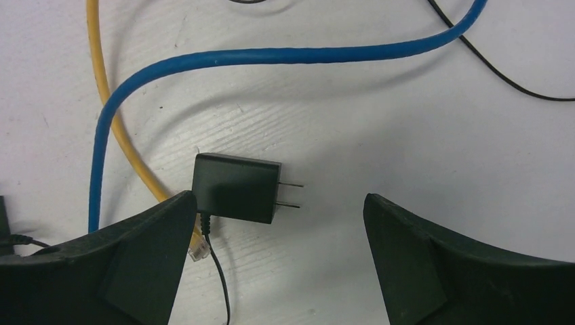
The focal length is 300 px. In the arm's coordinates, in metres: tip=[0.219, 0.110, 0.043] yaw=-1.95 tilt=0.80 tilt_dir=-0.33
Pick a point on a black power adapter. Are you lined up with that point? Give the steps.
Black power adapter: at (236, 181)
Spot straight below the gripper: (282, 188)
Gap right in the image ≈ -0.026 m
Gap up in the image ≈ 0.006 m
Image right, in the arm's axes = (cos(yaw), sin(yaw)) = (cos(-1.95), sin(-1.95)) = (-0.370, -0.929)
Image up, in the arm's axes = (-sin(yaw), cos(yaw)) = (0.929, -0.370)
Move = gap right * image right + gap up * image up = -0.026 * (-0.370, -0.929) + 0.006 * (0.929, -0.370) = (0.015, 0.022) m
Goal = tip + move = (0.219, 0.110) + (0.015, 0.022) = (0.234, 0.132) m
Length of the move = sqrt(0.015^2 + 0.022^2) = 0.027 m
Lined up (within 0.02 m)? 0.027 >= 0.02, so no
